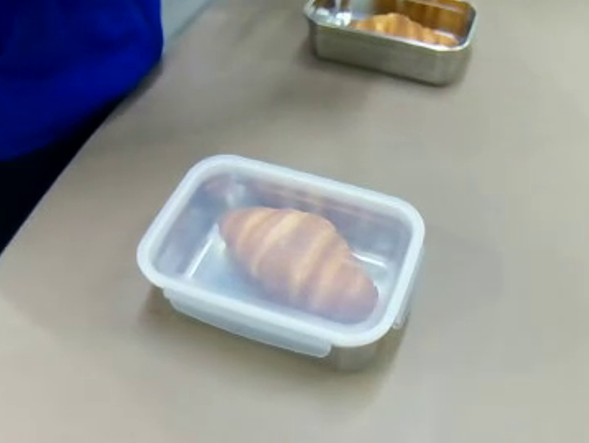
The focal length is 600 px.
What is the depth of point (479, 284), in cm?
48.0
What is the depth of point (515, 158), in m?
0.562
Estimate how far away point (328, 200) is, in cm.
46.3
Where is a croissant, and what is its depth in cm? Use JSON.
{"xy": [290, 251], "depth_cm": 43.7}
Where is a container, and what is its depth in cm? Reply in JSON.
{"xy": [186, 259], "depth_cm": 46.4}
